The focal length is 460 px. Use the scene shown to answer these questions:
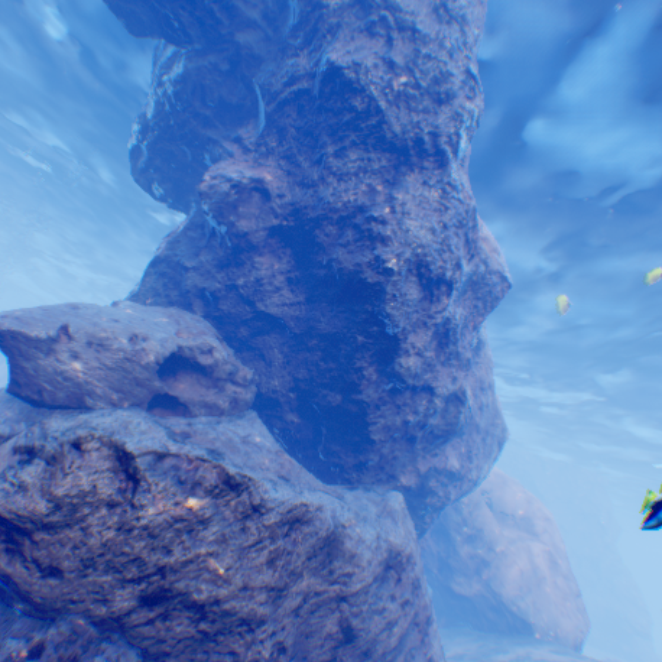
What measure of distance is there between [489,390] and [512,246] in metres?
5.83

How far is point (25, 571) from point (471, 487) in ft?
35.4

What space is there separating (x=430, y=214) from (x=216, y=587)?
616 centimetres

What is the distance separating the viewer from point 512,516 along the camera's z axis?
17.3 metres

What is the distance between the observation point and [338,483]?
924 centimetres

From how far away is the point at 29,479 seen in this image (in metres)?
4.56

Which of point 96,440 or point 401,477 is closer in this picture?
point 96,440

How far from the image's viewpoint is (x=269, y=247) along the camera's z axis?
8.44 meters

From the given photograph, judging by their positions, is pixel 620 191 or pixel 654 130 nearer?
pixel 654 130

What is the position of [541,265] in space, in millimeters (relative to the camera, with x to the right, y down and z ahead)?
(7131, -2268, 16362)

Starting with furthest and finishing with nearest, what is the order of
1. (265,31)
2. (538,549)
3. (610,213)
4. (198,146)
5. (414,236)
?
(538,549)
(610,213)
(198,146)
(265,31)
(414,236)

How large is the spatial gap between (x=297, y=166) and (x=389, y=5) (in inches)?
115

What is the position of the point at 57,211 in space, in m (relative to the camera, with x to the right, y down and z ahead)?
(-16.19, -7.04, 26.08)

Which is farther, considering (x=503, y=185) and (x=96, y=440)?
(x=503, y=185)

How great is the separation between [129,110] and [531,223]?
44.9ft

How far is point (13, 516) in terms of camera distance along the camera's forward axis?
4.39 metres

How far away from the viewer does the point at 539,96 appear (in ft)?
34.4

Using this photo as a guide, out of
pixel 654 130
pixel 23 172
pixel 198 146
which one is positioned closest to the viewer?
pixel 198 146

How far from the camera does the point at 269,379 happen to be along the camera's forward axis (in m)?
9.03

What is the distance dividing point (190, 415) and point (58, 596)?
3380mm

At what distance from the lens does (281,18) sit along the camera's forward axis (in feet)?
26.7

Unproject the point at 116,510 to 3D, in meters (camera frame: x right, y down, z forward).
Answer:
(-2.22, 1.85, 4.63)

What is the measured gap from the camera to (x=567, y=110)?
419 inches
